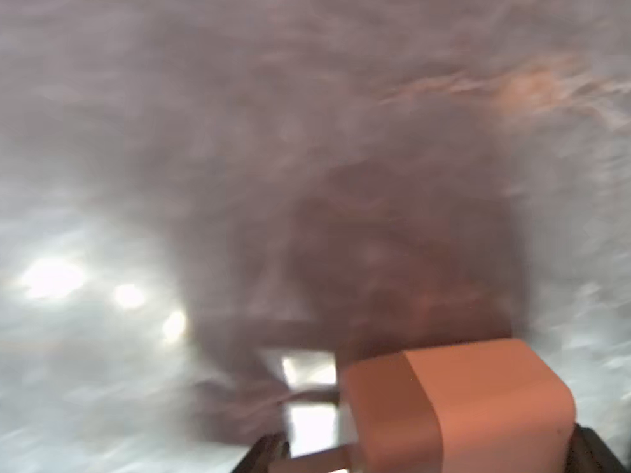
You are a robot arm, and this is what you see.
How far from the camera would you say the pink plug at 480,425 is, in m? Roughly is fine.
0.08 m
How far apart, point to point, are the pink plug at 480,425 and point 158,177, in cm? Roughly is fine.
7 cm
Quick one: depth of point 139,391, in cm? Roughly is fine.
10 cm
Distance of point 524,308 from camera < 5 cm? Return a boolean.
false
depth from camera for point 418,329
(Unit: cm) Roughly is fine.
10 cm
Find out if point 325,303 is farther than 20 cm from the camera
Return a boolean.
false
